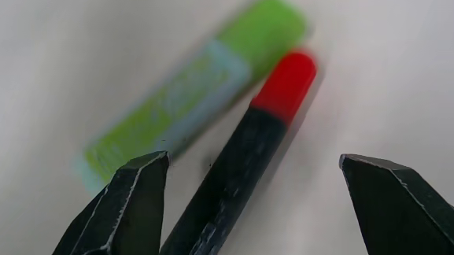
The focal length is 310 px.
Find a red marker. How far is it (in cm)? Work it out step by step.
Position in the image: (203, 227)
Opposite edges: (215, 163), (255, 186)
Span in the image = √((255 − 215)² + (186 − 163)²) = 46 px
Actual span ≈ 1.8 cm
Depth = focal length × actual span ÷ span in the image = 310 × 1.8 ÷ 46 = 12.1 cm
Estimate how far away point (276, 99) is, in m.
0.127
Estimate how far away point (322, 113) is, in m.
0.133
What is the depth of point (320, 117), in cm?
13.2
